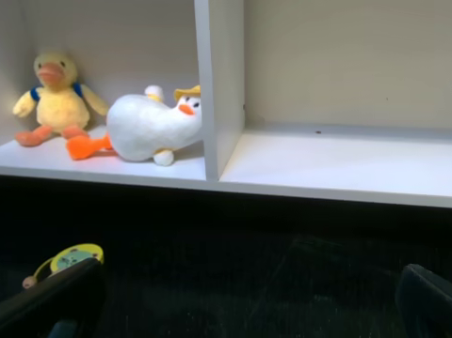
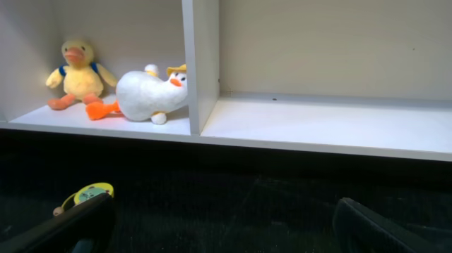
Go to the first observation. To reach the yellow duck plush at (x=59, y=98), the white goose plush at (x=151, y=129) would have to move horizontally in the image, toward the left.
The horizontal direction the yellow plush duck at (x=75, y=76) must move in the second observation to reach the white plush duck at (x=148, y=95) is right.
